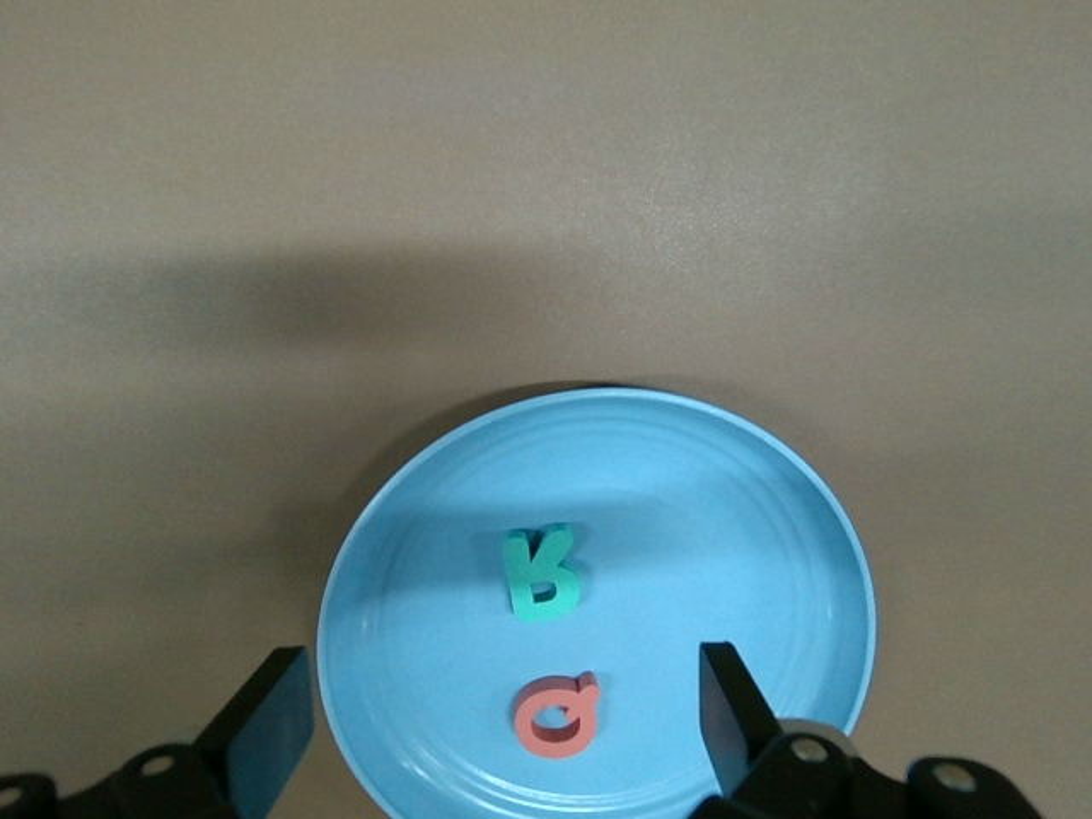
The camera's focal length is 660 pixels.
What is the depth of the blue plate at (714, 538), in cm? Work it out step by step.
Actual size ≈ 19.0 cm
Edge pixels: (323, 603), (872, 603)
Apparent size = 872 - 323 = 549 px
Distance from the camera = focal length * actual size / apparent size = 660 * 19.0 / 549 = 22.8 cm
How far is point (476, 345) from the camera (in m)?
0.231
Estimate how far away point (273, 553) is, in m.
0.243
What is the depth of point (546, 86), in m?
0.215
